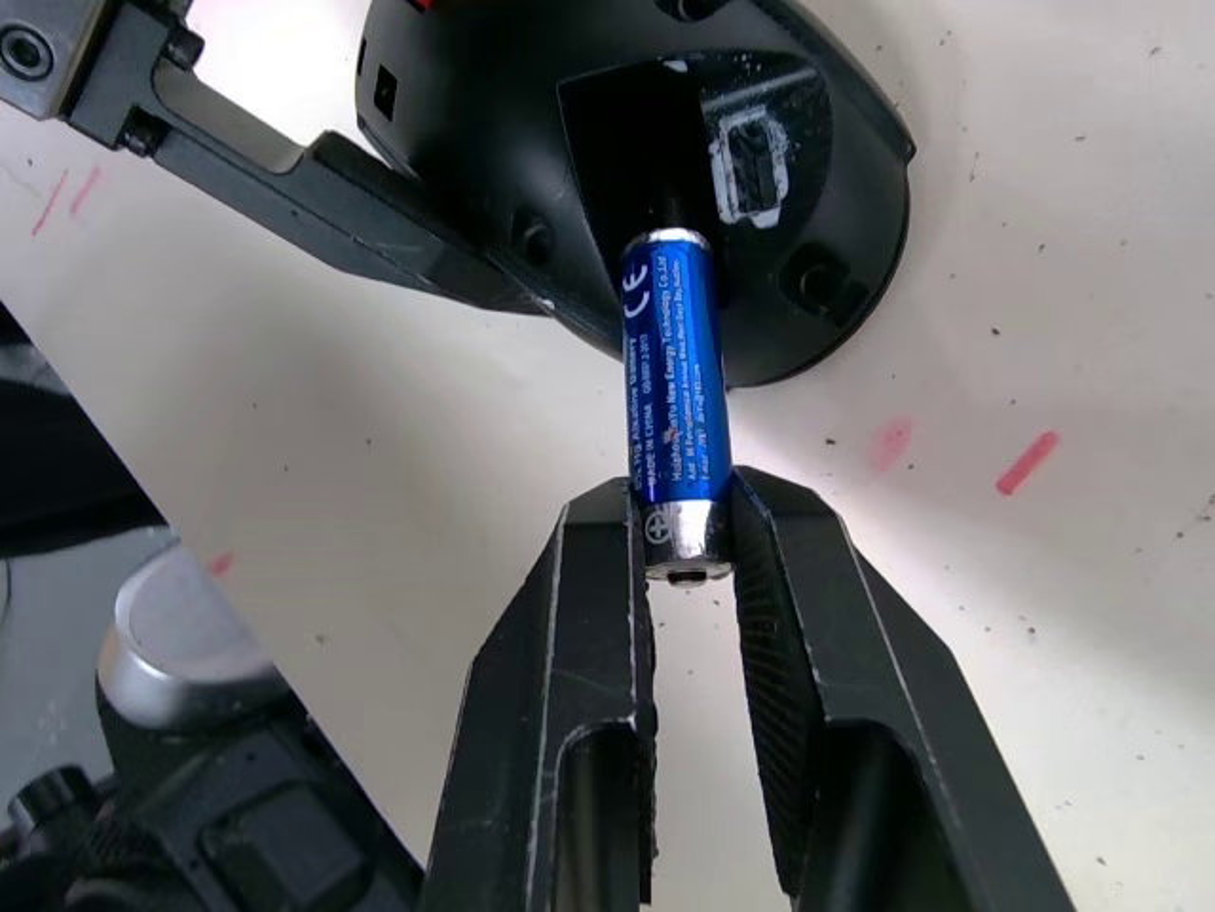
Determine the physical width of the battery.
Approximately 1.3 cm

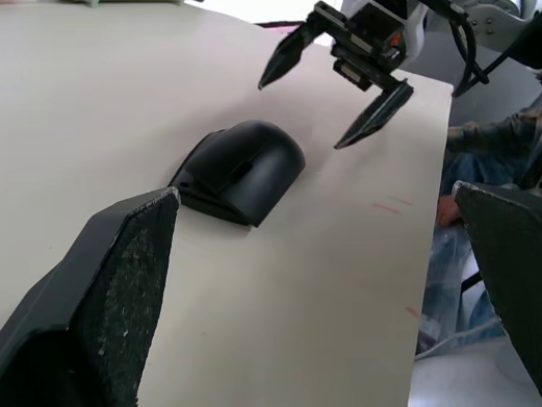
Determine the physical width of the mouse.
Approximately 6.3 cm

